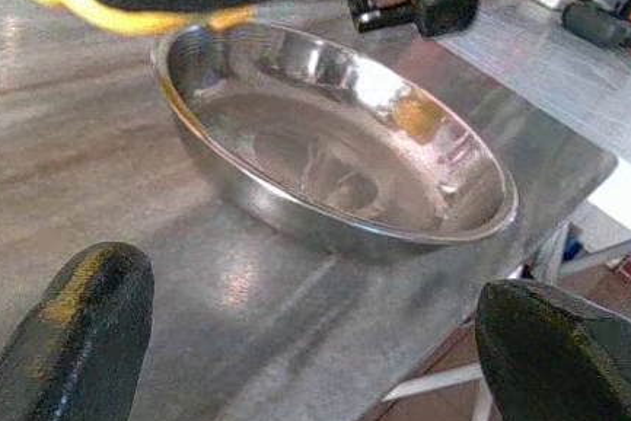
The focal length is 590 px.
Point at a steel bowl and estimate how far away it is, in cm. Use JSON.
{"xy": [315, 136], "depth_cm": 26.9}
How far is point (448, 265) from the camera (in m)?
0.241
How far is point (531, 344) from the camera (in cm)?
8.6
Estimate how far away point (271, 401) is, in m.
0.158
